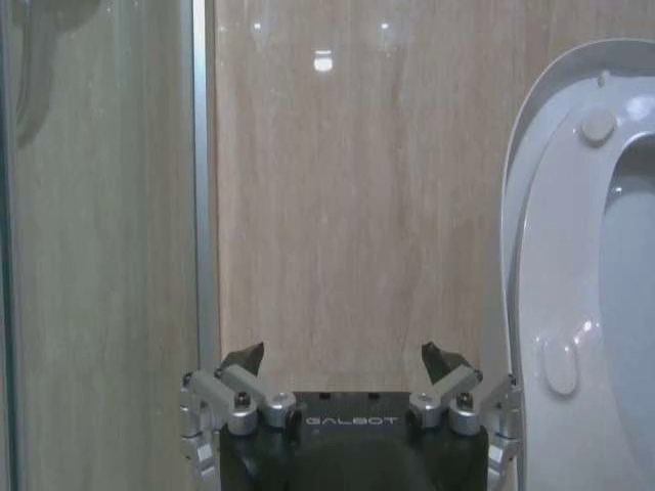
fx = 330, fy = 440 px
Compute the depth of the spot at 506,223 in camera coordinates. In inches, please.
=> 14.1 inches.
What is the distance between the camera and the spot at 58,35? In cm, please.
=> 65.0 centimetres.
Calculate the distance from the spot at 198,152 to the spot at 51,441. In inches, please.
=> 19.5 inches.
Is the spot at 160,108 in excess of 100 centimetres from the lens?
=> No.
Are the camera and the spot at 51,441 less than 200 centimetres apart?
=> Yes.
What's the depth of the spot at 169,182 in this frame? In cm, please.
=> 61.0 centimetres.
